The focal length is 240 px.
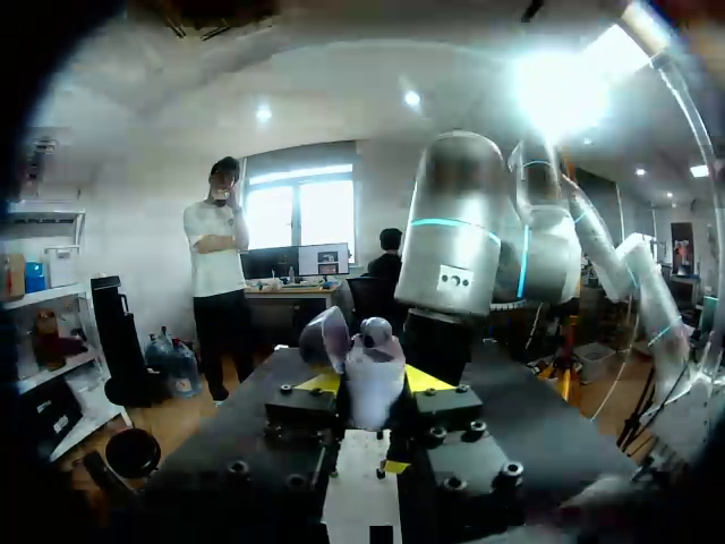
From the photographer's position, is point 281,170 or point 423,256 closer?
point 423,256

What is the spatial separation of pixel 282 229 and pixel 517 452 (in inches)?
127.98

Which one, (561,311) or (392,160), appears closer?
(561,311)

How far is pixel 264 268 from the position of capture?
8.448 feet

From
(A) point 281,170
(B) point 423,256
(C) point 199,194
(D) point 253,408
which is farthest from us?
(A) point 281,170

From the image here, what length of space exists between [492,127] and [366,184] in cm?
176.5

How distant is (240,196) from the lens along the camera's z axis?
2.882 m

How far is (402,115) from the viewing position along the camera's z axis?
2157 millimetres

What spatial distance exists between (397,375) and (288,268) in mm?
2657

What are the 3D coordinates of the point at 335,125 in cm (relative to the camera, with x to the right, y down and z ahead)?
(-42.5, -174.2, 231.0)

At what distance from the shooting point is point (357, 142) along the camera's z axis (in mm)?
2724

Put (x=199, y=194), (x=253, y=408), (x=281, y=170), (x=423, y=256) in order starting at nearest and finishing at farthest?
(x=423, y=256), (x=253, y=408), (x=199, y=194), (x=281, y=170)

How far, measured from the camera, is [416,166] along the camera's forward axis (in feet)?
8.927

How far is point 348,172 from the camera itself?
288.0 cm

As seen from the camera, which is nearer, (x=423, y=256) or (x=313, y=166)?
(x=423, y=256)

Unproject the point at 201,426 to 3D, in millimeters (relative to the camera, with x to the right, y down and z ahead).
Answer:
(-305, 265, 277)

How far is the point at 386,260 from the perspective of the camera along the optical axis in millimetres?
1961

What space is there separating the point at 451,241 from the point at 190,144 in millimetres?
3355

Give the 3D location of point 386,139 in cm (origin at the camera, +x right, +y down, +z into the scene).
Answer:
(17.7, -175.7, 269.0)

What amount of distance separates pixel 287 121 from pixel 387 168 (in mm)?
1358

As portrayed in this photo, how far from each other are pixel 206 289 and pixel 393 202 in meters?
2.300

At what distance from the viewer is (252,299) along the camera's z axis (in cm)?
290.6

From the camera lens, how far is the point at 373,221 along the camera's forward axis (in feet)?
9.366
